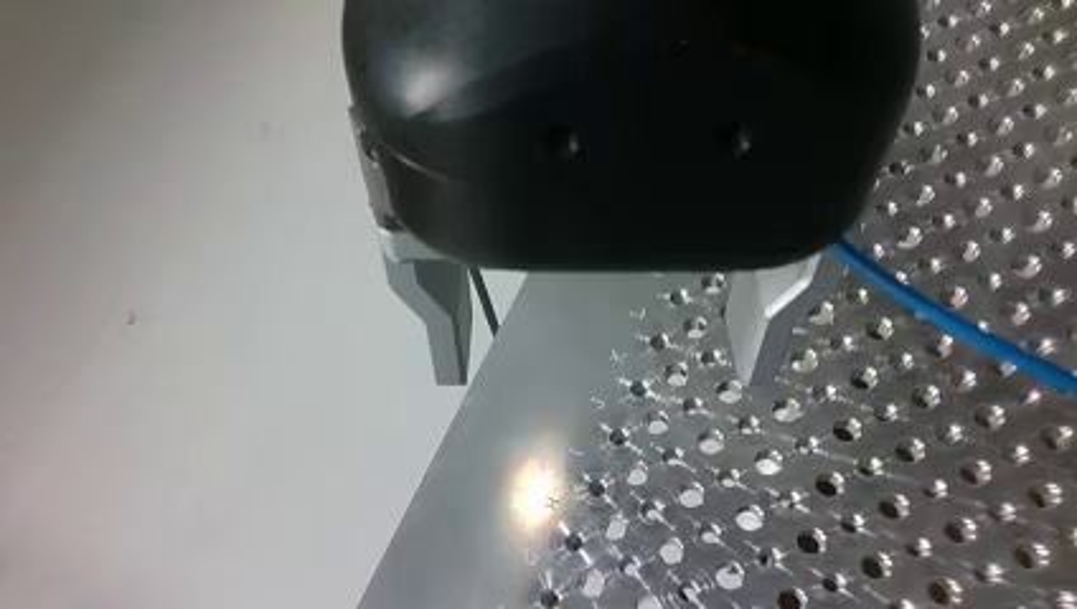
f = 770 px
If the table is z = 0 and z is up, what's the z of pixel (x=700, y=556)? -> It's 0.0 inches up.
